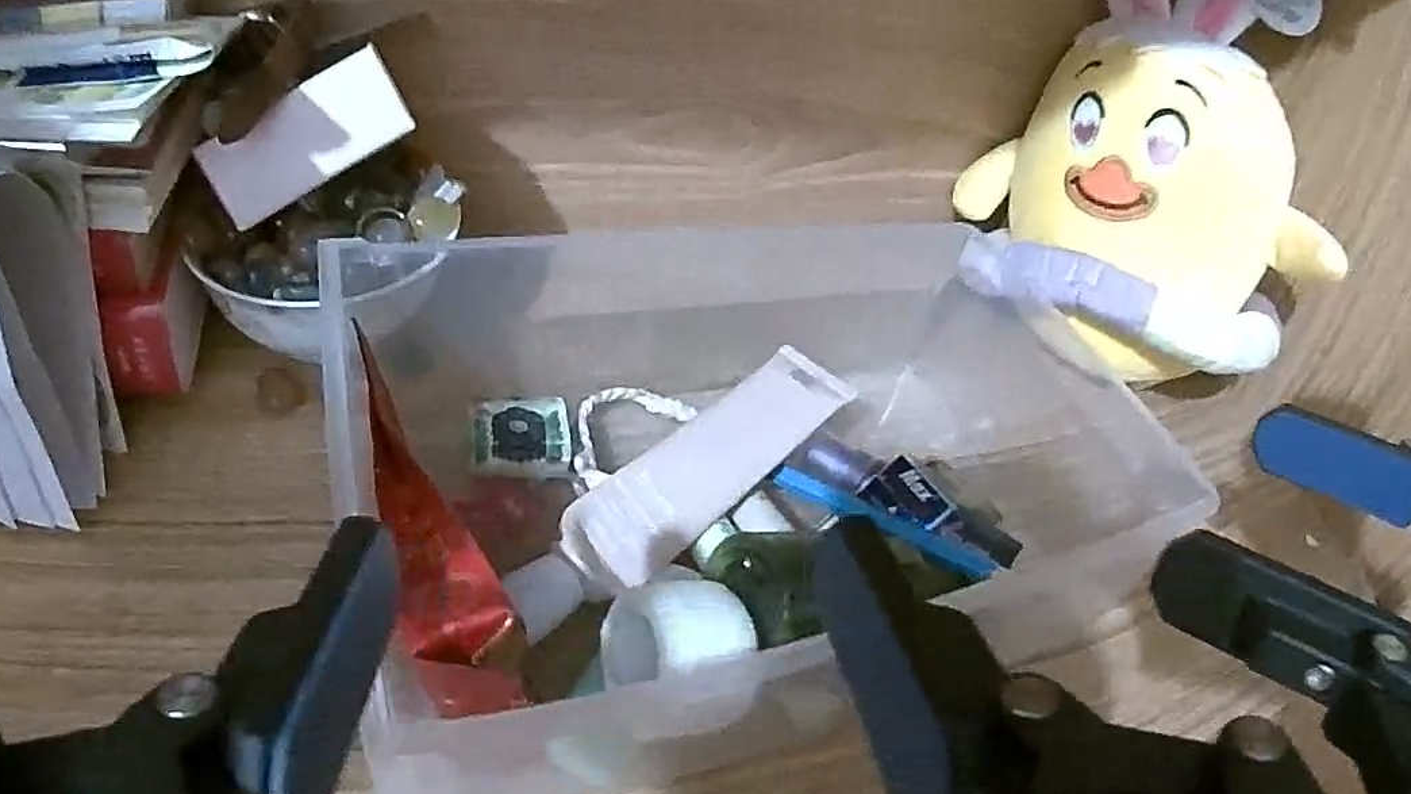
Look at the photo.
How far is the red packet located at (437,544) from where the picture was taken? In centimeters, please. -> 19.1 centimeters.
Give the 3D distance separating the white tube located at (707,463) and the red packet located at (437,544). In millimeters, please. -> Looks like 100 millimeters.
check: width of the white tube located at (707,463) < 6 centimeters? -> Yes
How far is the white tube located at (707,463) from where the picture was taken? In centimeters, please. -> 26.0 centimeters, roughly.
